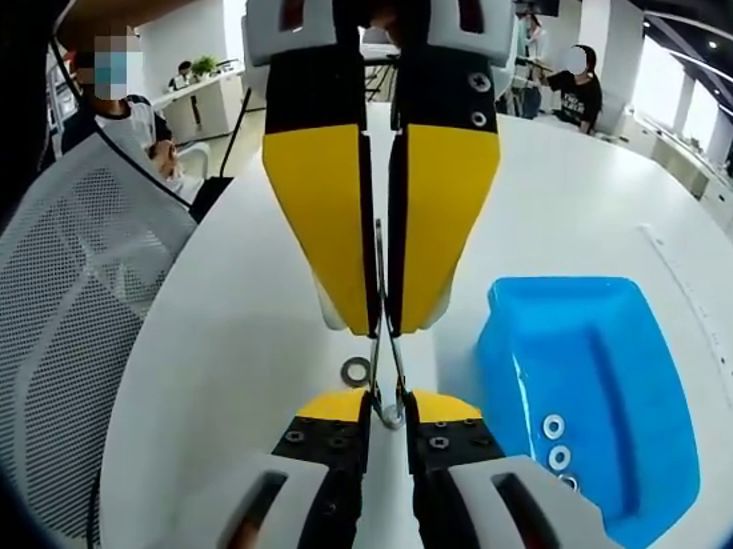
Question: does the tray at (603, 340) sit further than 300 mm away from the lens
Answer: Nope

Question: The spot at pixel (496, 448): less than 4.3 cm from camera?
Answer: Nope

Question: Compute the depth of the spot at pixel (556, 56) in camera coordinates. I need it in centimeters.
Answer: About 111.5 cm.

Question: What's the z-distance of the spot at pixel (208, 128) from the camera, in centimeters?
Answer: It's about 260.4 cm away.

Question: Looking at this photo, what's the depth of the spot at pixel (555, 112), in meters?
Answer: Depth: 1.525 m.

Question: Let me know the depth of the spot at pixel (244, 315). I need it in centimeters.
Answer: Roughly 19.0 cm from the viewpoint.

